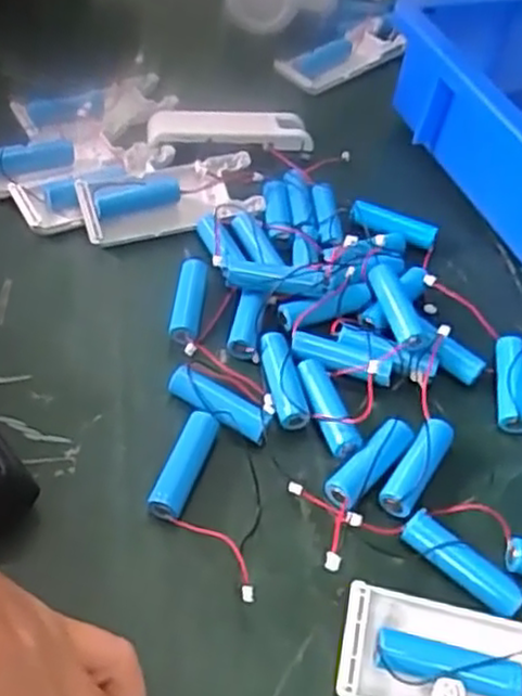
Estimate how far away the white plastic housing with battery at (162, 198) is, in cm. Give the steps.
Opposite edges: (76, 195), (250, 161)
Actual size: about 10.3 cm
Size in pixels = sqrt((250 - 76)^2 + (195 - 161)^2) = 177 px
Focal length: about 750 px
Distance from the camera = focal length * actual size / size in pixels = 750 * 10.3 / 177 = 43.6 cm
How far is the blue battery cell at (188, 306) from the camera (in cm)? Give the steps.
Opposite edges: (195, 257), (180, 342)
Actual size: about 4.5 cm
Size in pixels = sqrt((195 - 180)^2 + (342 - 257)^2) = 86 px
Distance from the camera = focal length * actual size / size in pixels = 750 * 4.5 / 86 = 39.2 cm
